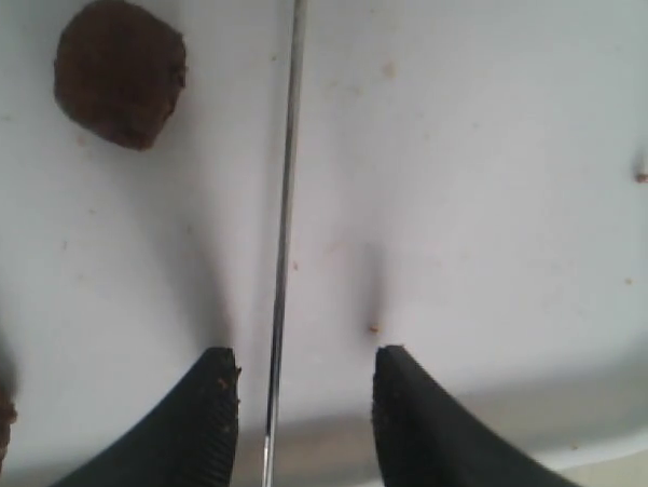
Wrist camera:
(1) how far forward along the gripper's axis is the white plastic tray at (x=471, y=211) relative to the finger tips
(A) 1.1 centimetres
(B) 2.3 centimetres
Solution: B
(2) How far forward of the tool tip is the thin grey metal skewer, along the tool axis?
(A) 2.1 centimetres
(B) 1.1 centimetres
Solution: B
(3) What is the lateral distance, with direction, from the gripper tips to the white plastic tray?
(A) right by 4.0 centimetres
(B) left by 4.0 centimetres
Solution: A
